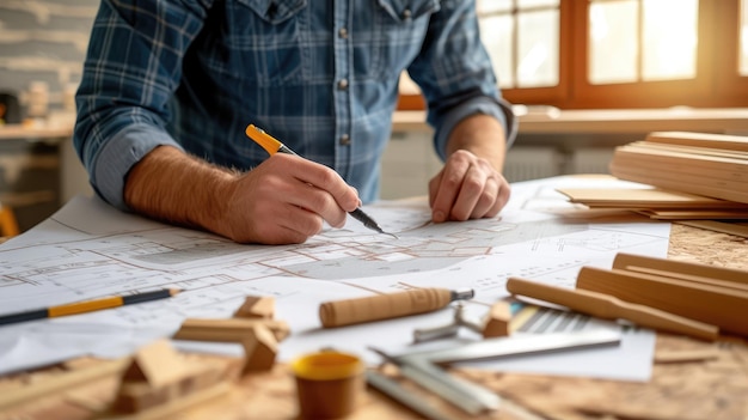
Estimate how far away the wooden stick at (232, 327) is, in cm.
54.5
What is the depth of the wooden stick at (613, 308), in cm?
58.9
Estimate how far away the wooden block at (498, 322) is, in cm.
54.5
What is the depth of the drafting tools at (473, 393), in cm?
49.3
